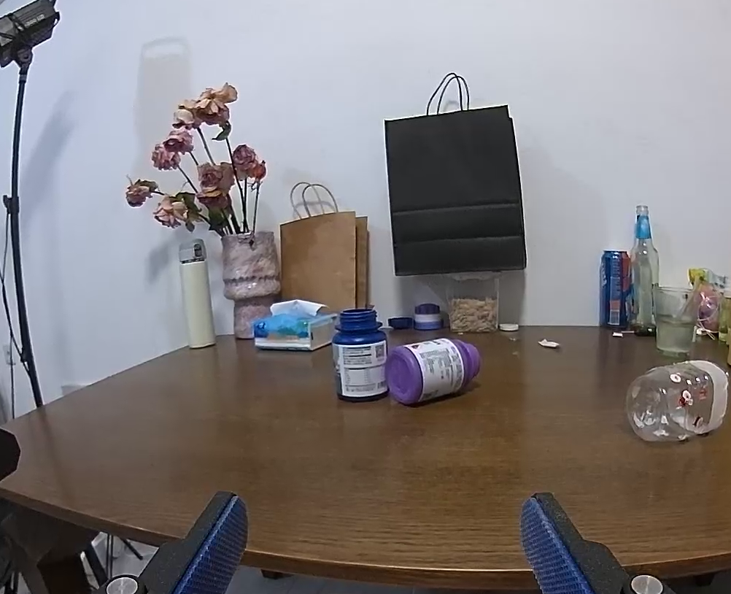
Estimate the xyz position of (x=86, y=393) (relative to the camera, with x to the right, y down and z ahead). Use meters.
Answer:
(-0.464, 0.139, 0.624)

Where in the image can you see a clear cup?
(676,403)

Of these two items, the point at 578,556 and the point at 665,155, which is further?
the point at 665,155

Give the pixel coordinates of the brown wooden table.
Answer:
(465, 494)

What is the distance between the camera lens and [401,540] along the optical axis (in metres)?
0.230

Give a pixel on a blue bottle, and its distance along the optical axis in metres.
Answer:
[360,355], 0.484 metres

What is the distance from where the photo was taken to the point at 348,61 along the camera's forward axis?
3.185 feet

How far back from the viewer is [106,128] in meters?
1.172

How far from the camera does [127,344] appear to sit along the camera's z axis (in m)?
1.232

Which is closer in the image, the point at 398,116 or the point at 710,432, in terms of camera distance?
the point at 710,432

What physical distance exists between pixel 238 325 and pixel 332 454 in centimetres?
69.7

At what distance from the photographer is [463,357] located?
1.571 feet

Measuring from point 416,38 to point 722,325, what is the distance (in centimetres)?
91.1

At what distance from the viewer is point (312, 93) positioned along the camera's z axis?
39.44 inches

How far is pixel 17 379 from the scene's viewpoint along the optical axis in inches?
56.21

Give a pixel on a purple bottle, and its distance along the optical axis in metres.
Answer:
(435, 372), 0.456 metres

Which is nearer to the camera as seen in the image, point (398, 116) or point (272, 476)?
point (272, 476)

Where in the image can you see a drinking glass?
(674, 319)

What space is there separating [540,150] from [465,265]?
1.086 feet

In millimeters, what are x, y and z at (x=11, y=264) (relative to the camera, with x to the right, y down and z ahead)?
(-1397, -203, 1367)

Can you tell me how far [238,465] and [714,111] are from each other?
1.177m

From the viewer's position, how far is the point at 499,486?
0.281 metres
